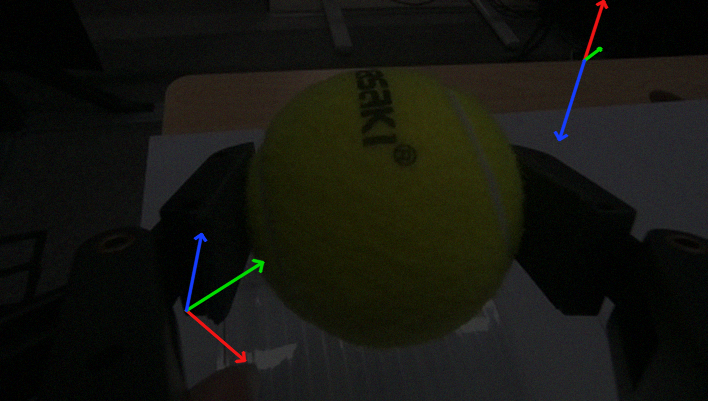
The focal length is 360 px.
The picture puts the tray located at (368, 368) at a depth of 20 cm.
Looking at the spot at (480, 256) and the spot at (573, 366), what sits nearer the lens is the spot at (480, 256).
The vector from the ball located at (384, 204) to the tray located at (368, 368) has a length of 16 cm.
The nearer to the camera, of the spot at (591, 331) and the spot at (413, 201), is the spot at (413, 201).
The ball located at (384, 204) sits 7 cm from the camera.
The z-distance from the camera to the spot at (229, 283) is 9 cm.
